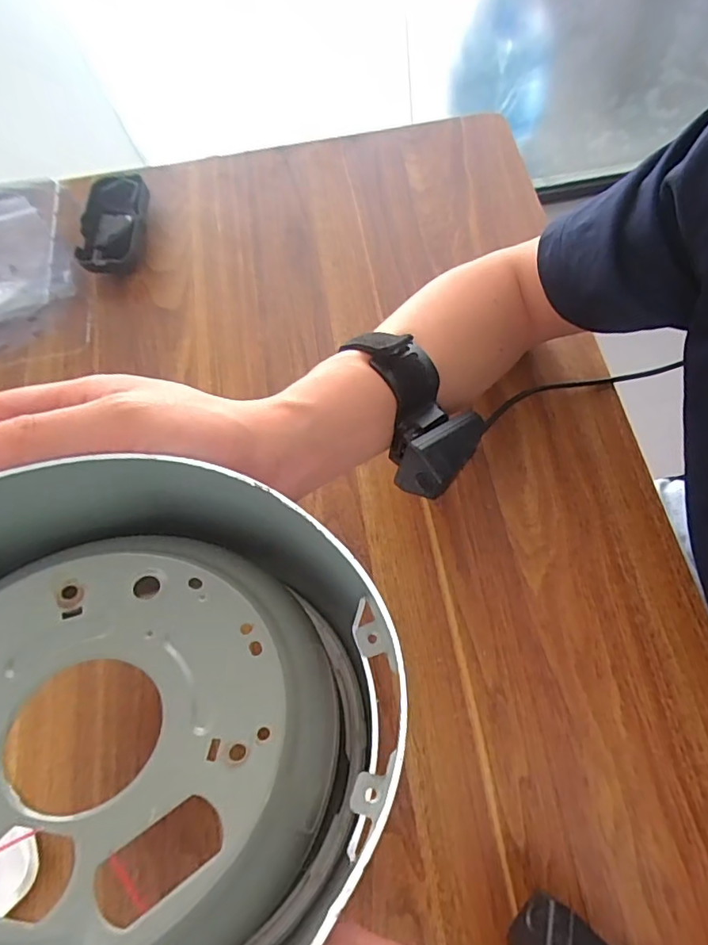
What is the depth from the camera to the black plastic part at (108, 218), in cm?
50.7
